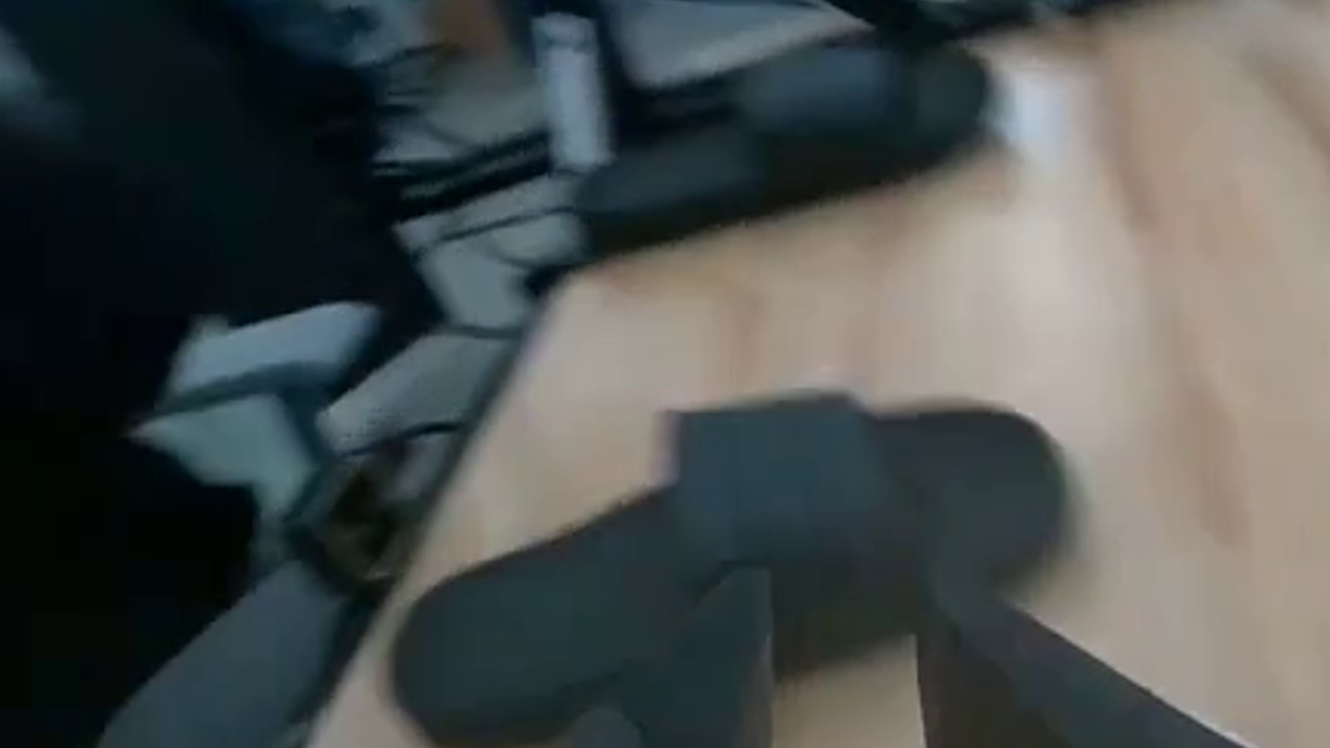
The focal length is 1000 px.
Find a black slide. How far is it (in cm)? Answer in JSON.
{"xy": [835, 497], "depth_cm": 29.6}
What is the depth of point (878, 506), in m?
0.293
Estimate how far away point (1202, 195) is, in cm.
44.0
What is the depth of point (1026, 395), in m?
0.381
